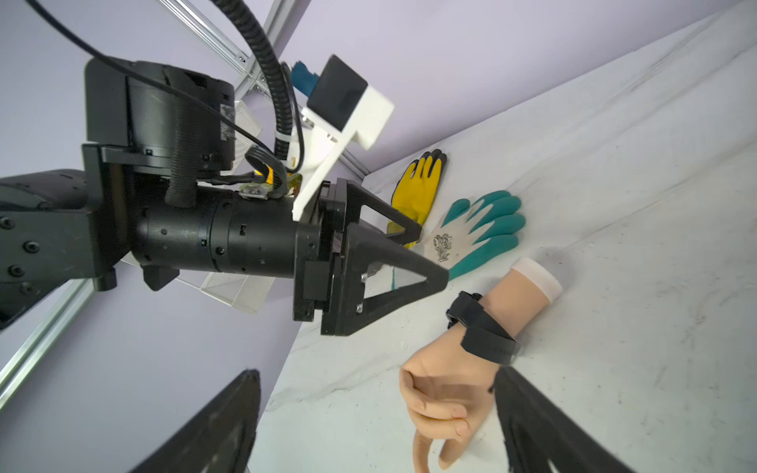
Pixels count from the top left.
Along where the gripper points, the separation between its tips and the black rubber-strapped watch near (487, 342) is 11cm.
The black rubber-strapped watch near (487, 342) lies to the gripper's right.
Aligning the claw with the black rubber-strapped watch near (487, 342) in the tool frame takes 10cm to the right and 10cm down.
